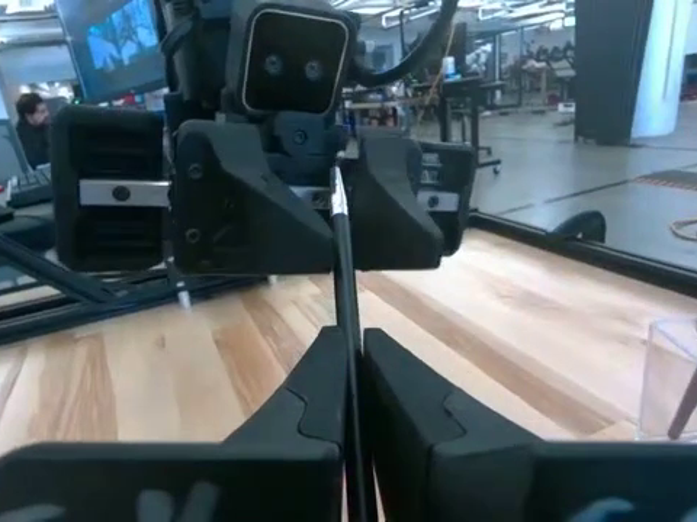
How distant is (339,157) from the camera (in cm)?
18.9

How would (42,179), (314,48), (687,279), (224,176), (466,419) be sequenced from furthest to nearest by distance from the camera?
1. (42,179)
2. (687,279)
3. (314,48)
4. (224,176)
5. (466,419)

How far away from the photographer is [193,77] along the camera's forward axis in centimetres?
24.4

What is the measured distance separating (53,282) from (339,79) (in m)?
0.422

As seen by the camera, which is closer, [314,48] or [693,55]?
[314,48]

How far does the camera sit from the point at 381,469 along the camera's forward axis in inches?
3.30

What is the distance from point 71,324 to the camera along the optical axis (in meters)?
0.493

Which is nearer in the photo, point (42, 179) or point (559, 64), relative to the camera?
point (42, 179)

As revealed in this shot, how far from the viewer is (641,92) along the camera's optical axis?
493.8cm

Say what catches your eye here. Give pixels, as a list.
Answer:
- thin dark brush [341,276]

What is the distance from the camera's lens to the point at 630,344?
15.05 inches

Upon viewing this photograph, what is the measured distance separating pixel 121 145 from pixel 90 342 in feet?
1.171

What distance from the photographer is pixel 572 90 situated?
512.2 cm

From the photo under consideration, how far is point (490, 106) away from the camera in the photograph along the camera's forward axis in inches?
208.68

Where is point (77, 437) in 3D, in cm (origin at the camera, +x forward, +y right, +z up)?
(32.0, -19.4, -12.7)

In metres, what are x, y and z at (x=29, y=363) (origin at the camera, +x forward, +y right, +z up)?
(0.423, -0.304, -0.098)

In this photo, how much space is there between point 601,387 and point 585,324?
92mm
